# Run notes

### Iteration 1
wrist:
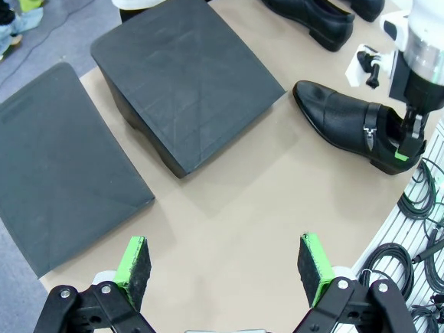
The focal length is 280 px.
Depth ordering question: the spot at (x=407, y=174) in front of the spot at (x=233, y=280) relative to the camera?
nope
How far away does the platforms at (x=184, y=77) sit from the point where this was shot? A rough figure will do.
In this image, the depth of the platforms at (x=184, y=77) is roughly 39 cm.
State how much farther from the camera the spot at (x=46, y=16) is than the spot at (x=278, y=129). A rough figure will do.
The camera's distance to the spot at (x=46, y=16) is greater than its distance to the spot at (x=278, y=129) by 115 cm.
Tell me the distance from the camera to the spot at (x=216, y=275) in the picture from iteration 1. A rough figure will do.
The spot at (x=216, y=275) in the picture from iteration 1 has a depth from the camera of 40 cm.
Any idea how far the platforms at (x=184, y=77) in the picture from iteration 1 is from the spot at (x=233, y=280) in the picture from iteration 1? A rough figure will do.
The straight-line distance between the platforms at (x=184, y=77) in the picture from iteration 1 and the spot at (x=233, y=280) in the picture from iteration 1 is 31 cm.

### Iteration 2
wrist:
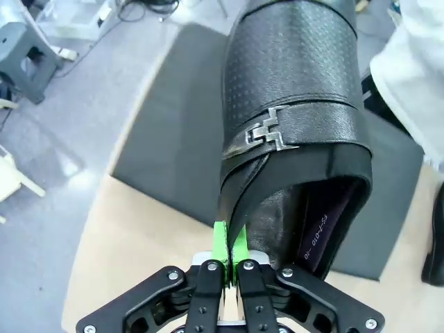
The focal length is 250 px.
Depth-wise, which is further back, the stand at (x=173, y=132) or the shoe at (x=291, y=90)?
Between the stand at (x=173, y=132) and the shoe at (x=291, y=90), the object deeper in the scene is the stand.
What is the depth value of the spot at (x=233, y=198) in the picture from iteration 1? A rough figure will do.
The spot at (x=233, y=198) in the picture from iteration 1 appears at a camera distance of 44 cm.

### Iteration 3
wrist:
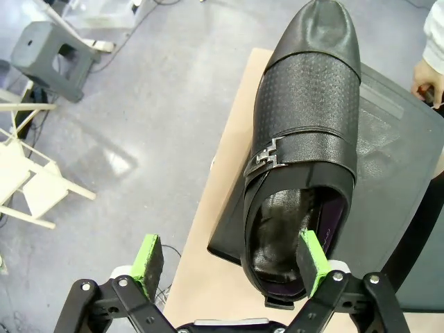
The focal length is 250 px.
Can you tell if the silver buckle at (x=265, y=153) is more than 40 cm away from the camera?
nope
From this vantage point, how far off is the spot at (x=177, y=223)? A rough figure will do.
Relative to the camera, the spot at (x=177, y=223) sits at a depth of 121 cm.
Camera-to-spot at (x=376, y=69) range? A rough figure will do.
From where the picture was taken, the spot at (x=376, y=69) is about 121 cm away.

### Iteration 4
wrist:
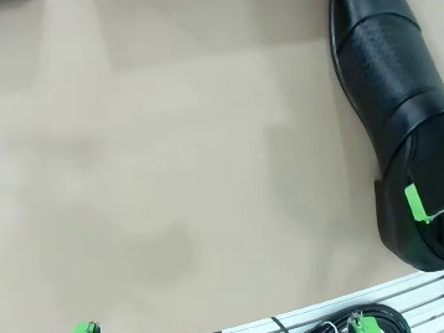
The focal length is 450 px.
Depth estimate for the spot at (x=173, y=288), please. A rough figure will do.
From where the picture was taken, the spot at (x=173, y=288) is about 36 cm away.
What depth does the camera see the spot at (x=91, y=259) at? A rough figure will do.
In this image, the depth of the spot at (x=91, y=259) is roughly 35 cm.

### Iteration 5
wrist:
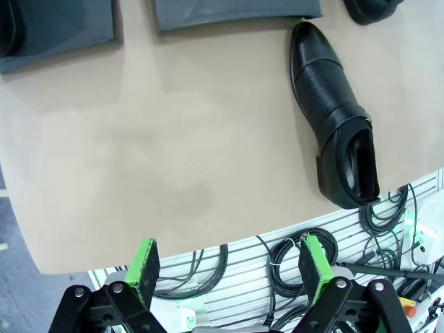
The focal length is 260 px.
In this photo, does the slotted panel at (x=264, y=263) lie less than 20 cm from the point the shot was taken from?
nope
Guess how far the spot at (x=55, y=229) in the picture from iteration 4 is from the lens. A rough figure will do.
Measured from the camera, the spot at (x=55, y=229) in the picture from iteration 4 is 34 cm away.
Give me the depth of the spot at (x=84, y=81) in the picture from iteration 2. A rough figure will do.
The camera's distance to the spot at (x=84, y=81) in the picture from iteration 2 comes out to 132 cm.
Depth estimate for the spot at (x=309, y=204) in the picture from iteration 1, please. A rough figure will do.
In camera coordinates, the spot at (x=309, y=204) in the picture from iteration 1 has a depth of 44 cm.
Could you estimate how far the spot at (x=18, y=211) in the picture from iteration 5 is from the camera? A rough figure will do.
The image puts the spot at (x=18, y=211) in the picture from iteration 5 at a depth of 32 cm.
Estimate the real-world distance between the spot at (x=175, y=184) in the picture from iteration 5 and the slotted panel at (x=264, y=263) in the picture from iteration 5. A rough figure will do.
The spot at (x=175, y=184) in the picture from iteration 5 and the slotted panel at (x=264, y=263) in the picture from iteration 5 sit about 32 cm from each other.
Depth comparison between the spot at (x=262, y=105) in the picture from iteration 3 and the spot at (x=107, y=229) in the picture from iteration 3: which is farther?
Between the spot at (x=262, y=105) in the picture from iteration 3 and the spot at (x=107, y=229) in the picture from iteration 3, the greater distance from the camera belongs to the spot at (x=107, y=229) in the picture from iteration 3.
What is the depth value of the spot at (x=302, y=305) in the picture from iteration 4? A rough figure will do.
The distance from the camera to the spot at (x=302, y=305) in the picture from iteration 4 is 38 cm.
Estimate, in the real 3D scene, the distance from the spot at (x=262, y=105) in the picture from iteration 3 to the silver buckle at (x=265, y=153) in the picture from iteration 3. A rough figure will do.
The distance from the spot at (x=262, y=105) in the picture from iteration 3 to the silver buckle at (x=265, y=153) in the picture from iteration 3 is 5 cm.
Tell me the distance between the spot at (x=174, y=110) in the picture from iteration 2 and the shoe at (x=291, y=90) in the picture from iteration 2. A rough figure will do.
As the crow flies, the spot at (x=174, y=110) in the picture from iteration 2 to the shoe at (x=291, y=90) in the picture from iteration 2 is 25 cm.
